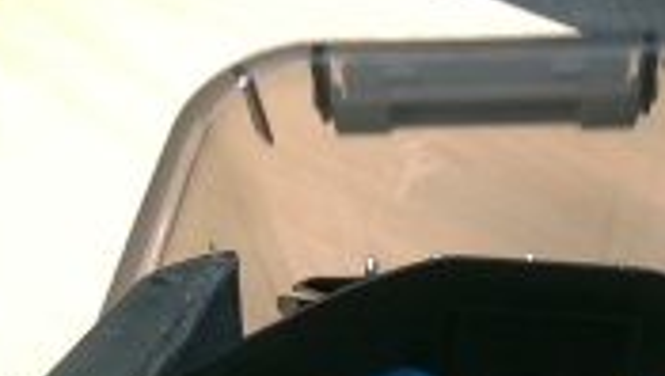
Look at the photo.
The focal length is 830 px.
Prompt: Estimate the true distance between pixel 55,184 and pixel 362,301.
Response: 372 millimetres

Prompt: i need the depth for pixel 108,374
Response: 72 millimetres

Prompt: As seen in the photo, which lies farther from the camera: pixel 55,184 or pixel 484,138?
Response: pixel 55,184

